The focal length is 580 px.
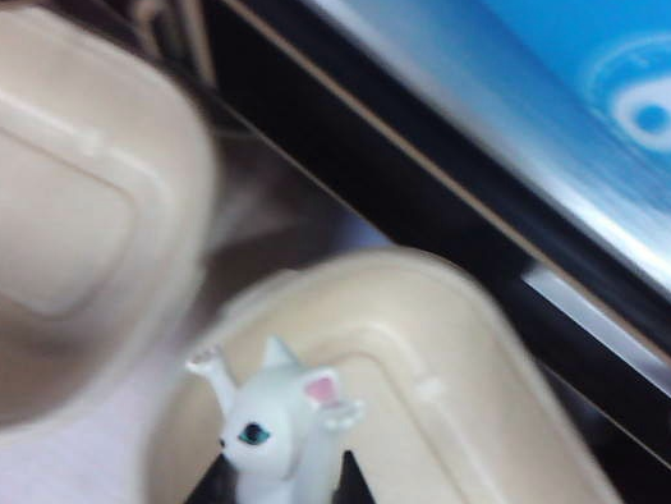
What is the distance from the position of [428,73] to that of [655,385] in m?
0.114

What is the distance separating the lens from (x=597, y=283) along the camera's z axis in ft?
0.375

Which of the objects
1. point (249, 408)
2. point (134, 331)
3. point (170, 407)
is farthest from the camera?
point (134, 331)

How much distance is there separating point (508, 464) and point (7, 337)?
0.566 feet

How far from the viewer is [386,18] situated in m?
0.106

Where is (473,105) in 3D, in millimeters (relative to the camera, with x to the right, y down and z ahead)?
(26, -27, 107)

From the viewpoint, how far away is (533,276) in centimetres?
16.8

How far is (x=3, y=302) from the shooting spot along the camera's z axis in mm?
199

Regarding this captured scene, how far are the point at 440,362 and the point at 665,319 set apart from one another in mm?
89

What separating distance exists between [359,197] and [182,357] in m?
0.085

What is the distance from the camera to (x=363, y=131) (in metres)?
0.175

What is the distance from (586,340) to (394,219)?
0.068 m

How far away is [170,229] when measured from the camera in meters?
0.201

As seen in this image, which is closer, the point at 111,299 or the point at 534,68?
the point at 534,68

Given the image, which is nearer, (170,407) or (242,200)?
(170,407)

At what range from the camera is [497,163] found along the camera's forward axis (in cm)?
11.0

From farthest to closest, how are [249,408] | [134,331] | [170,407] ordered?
[134,331] → [170,407] → [249,408]

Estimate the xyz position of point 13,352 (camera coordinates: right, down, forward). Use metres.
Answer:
(-0.106, 0.033, 0.195)

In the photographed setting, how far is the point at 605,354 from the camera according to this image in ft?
0.568

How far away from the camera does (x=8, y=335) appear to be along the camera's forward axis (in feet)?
0.647

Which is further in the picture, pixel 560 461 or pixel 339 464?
pixel 560 461

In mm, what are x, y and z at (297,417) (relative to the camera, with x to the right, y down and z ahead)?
(-6, 27, 94)

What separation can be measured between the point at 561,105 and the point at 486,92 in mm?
15
